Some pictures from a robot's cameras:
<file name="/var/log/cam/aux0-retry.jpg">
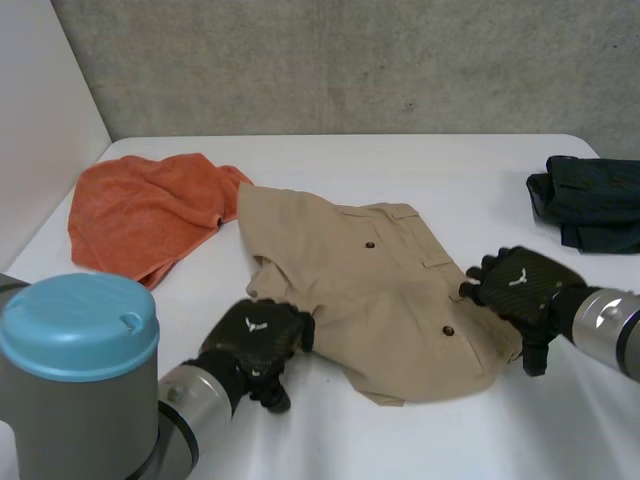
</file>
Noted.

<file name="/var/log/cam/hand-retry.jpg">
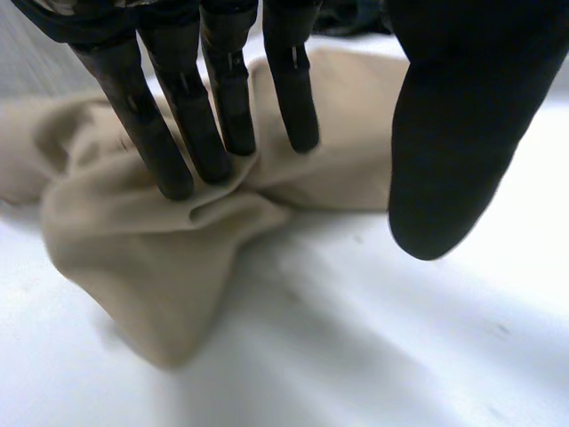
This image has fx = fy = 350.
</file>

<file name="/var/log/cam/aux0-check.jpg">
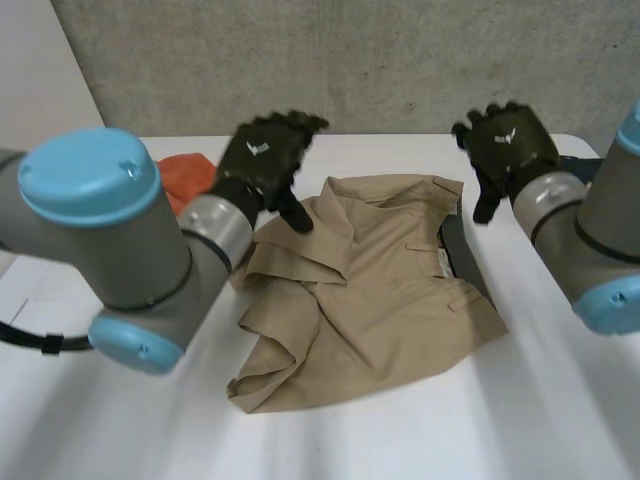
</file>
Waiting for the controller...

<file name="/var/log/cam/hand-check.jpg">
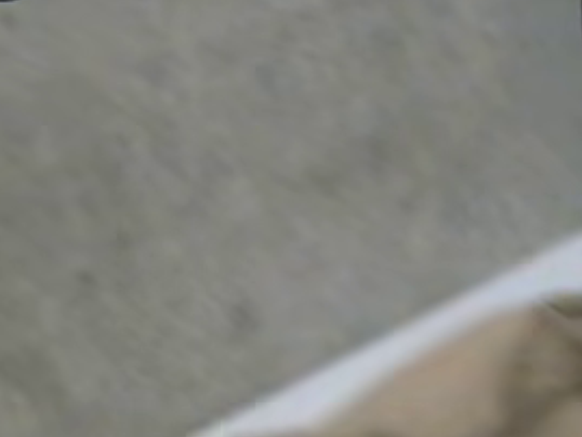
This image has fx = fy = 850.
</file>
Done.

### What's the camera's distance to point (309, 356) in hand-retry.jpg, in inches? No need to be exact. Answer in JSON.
{"result_in": 8}

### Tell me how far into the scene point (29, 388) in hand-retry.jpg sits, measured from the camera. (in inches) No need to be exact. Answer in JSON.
{"result_in": 7}

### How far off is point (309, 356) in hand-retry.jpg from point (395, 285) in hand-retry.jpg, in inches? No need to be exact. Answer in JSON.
{"result_in": 3}

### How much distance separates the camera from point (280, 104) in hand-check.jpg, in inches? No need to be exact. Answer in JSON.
{"result_in": 29}

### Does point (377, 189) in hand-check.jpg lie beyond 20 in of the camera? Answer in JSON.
{"result": true}

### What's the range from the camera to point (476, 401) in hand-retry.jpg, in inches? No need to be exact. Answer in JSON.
{"result_in": 7}

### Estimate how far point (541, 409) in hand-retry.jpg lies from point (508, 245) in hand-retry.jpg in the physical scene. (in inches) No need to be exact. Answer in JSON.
{"result_in": 4}

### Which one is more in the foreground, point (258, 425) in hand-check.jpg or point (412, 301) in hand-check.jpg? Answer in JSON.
{"result": "point (258, 425) in hand-check.jpg"}

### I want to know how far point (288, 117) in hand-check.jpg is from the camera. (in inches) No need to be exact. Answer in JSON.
{"result_in": 29}

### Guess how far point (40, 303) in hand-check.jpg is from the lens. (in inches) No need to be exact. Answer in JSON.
{"result_in": 25}

